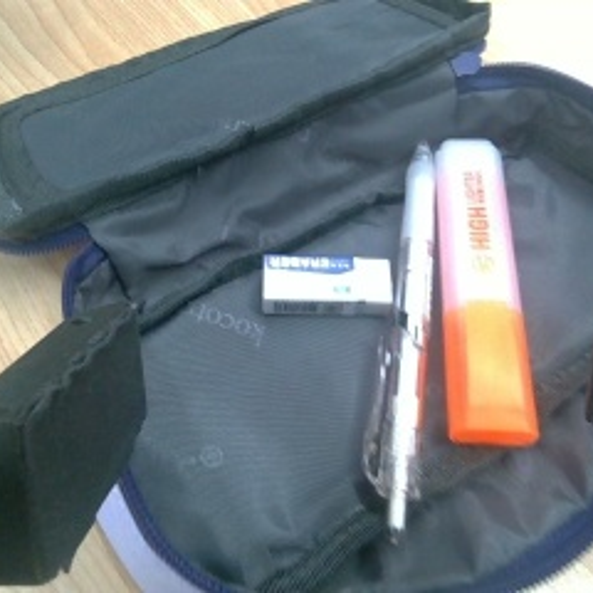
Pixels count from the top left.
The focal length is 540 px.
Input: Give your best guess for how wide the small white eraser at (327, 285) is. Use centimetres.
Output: Around 1.9 cm
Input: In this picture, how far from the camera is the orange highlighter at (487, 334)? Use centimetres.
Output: Around 16.0 cm
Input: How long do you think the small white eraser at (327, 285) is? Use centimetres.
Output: Around 4.3 cm
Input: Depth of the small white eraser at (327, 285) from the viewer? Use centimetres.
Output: Around 18.0 cm
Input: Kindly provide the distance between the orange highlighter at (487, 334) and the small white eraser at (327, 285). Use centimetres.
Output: Around 5.3 cm
